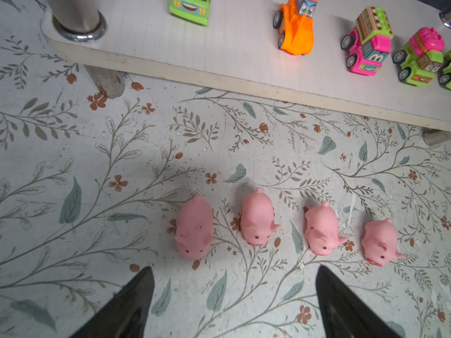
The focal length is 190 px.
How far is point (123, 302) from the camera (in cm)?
7.0
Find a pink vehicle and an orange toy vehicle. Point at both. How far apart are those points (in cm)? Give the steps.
Pink vehicle: at (366, 42), depth ≈ 18.0 cm
Orange toy vehicle: at (293, 21), depth ≈ 16.3 cm
Difference across the image ≈ 7.5 cm
Depth difference = 18.0 − 16.3 = 1.7 cm
Total distance = √(difference across the image² + depth difference²) = √(7.5² + 1.7²) = 7.7 cm
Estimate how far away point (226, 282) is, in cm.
17.2
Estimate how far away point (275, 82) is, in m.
0.165
